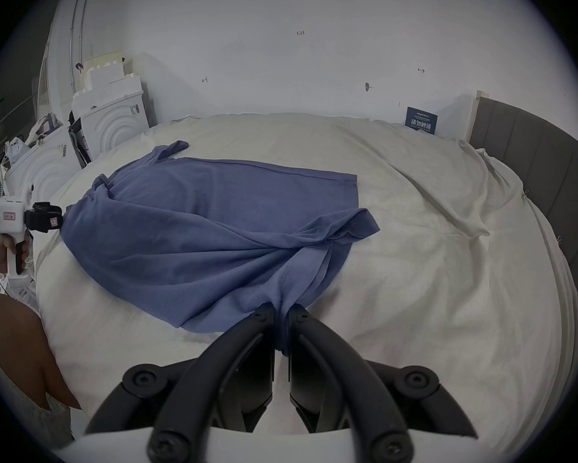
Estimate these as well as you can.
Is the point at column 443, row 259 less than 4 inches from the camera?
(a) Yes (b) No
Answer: b
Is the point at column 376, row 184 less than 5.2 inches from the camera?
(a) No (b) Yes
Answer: a
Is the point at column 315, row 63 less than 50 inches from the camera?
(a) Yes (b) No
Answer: a
